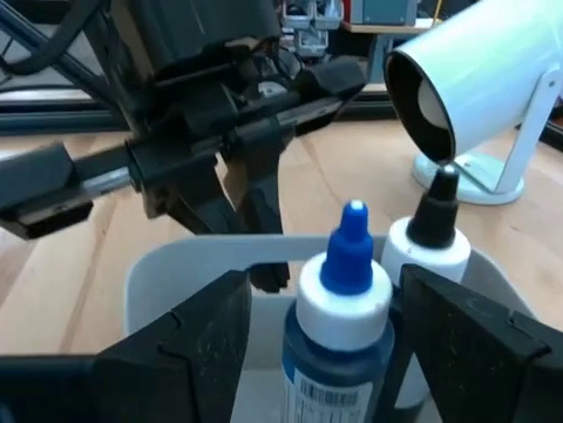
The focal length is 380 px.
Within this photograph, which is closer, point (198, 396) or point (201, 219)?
point (198, 396)

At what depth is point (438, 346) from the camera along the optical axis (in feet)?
0.276

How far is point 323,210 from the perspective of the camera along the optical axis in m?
0.321

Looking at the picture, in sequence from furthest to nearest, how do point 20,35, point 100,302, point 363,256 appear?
point 20,35
point 100,302
point 363,256

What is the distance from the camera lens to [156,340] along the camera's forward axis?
0.209 ft

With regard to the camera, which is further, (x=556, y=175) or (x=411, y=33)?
(x=411, y=33)

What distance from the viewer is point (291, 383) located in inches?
4.66

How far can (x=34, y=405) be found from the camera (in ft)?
0.121

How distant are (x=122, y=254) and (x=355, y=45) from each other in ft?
6.689

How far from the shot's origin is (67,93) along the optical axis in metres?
0.514

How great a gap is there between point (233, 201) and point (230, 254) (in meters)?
0.043

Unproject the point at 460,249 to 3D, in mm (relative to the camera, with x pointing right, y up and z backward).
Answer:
(57, -12, -119)

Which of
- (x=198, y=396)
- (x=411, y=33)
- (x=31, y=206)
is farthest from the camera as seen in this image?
(x=411, y=33)

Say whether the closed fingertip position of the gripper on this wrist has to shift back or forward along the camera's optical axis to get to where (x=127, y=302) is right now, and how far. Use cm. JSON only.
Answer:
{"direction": "forward", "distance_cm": 2.2}

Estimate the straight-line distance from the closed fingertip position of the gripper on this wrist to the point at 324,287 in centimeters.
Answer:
0.3

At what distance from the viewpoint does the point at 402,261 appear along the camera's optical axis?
0.122 metres

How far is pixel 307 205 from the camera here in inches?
12.97

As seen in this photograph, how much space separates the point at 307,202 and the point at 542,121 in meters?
0.194

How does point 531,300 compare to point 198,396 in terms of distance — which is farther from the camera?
point 531,300

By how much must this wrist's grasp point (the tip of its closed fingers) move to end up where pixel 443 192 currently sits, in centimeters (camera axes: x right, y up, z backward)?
(3.6, 2.5, -0.5)

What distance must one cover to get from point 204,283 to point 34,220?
75mm

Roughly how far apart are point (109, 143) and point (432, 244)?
0.397 m

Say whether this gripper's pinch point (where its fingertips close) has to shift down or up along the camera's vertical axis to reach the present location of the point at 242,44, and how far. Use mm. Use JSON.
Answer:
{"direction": "up", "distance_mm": 77}

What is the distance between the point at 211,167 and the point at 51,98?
17.72 inches

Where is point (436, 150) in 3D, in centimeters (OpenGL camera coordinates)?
(14.1, 5.5, -34.0)

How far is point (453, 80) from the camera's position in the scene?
0.272 metres

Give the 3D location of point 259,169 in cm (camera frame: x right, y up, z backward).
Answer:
(-1.0, 1.9, -17.7)
